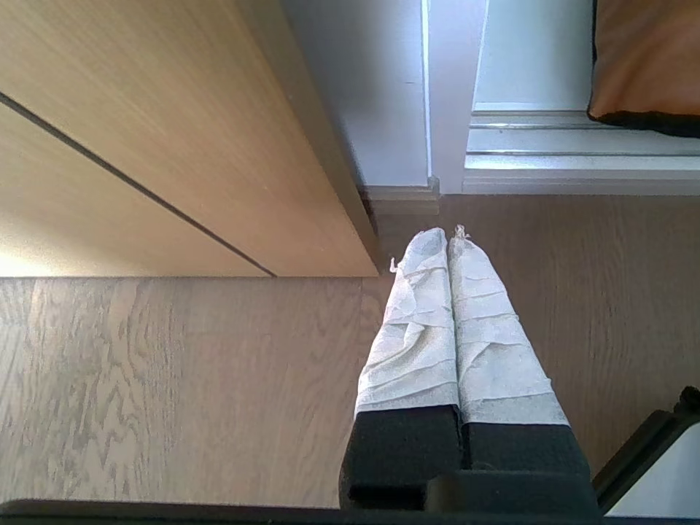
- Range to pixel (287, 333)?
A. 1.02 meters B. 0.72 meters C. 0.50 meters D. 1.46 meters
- B.
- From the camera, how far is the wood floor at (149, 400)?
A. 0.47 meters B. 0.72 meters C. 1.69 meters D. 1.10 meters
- B.
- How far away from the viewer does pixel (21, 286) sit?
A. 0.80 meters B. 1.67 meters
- A.
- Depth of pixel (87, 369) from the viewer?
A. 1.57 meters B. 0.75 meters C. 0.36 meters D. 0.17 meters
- B.
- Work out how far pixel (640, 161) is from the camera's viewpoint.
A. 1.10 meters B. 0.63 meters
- B.
